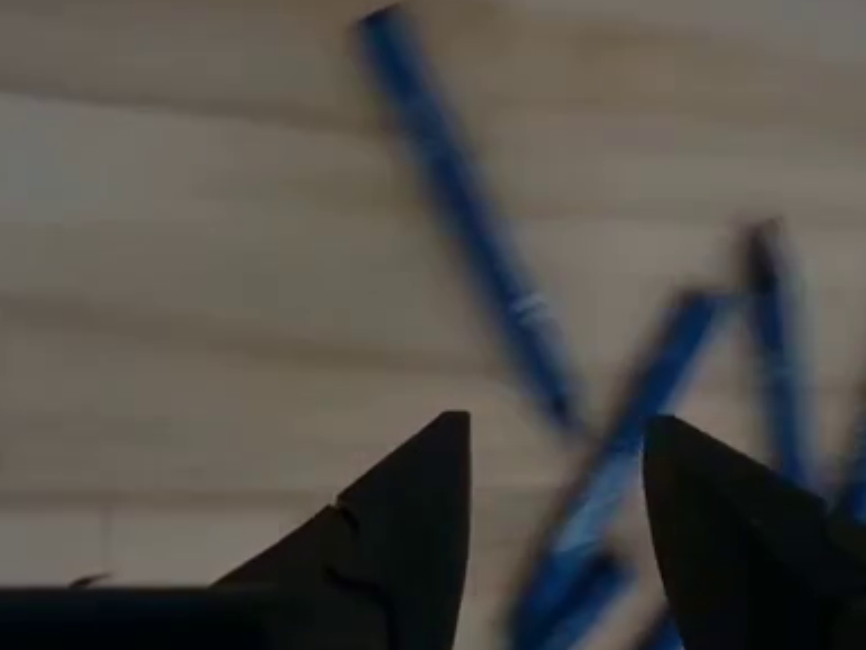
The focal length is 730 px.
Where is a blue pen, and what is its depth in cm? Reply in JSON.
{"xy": [397, 61], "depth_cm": 12.0}
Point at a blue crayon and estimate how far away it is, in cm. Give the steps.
Position in the image: (588, 511)
Opposite edges: (518, 646), (706, 292)
Apparent size = sqrt((706 - 518)**2 + (646 - 292)**2) = 401 px
Physical size ~ 8.7 cm
Distance = focal length * physical size / apparent size = 730 * 8.7 / 401 = 15.8 cm
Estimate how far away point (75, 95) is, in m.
0.112
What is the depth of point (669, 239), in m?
0.142
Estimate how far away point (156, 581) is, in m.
0.138
